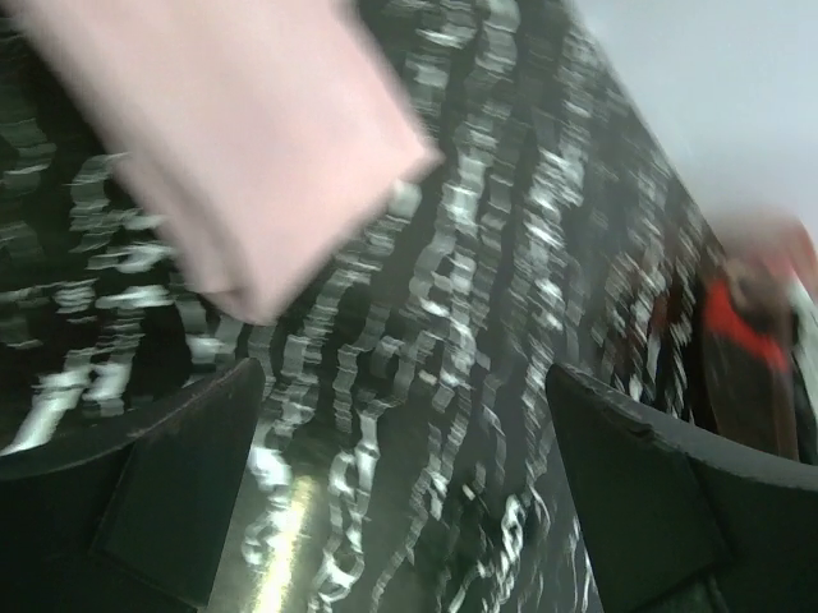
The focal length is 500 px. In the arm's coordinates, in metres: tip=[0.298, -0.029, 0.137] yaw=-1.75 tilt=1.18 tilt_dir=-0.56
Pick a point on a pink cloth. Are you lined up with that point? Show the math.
Pink cloth: pixel (265, 127)
Spot straight below the gripper: (229, 381)
Error right in the image: about -0.009 m, ignoring height (the point only appears right of the landing spot because of the viewpoint)
Error up in the image: about 0.113 m
Image right, in the arm's axes = (cos(yaw), sin(yaw)) = (cos(-1.75), sin(-1.75)) = (-0.178, -0.984)
Image up, in the arm's axes = (-sin(yaw), cos(yaw)) = (0.984, -0.178)
Move = error right * image right + error up * image up = -0.009 * (-0.178, -0.984) + 0.113 * (0.984, -0.178) = (0.113, -0.011) m
New position = tip + move = (0.298, -0.029) + (0.113, -0.011) = (0.411, -0.040) m
Distance to move = sqrt(0.113^2 + (-0.011)^2) = 0.114 m
Lined up (within 0.02 m)? 0.114 >= 0.02, so no
